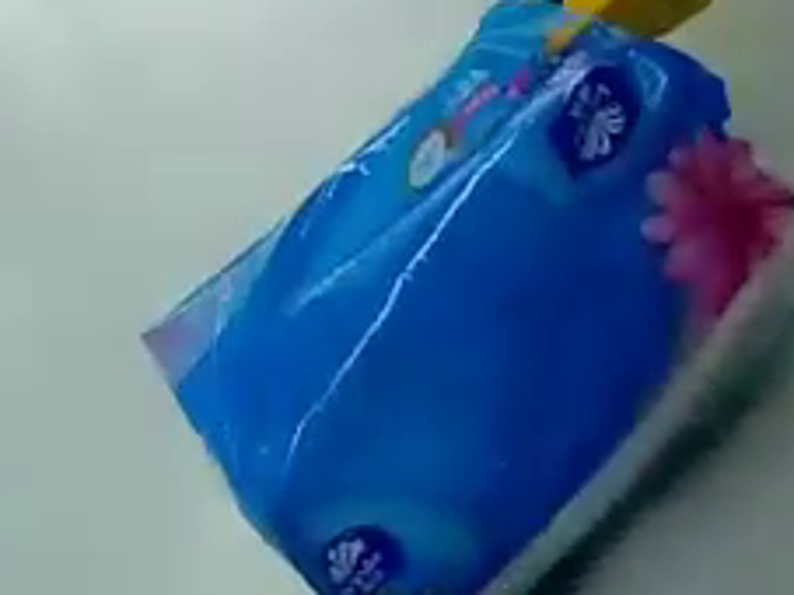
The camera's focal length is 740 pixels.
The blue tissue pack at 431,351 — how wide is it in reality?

Something like 7.5 cm.

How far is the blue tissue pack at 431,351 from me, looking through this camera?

11.8 cm, roughly.

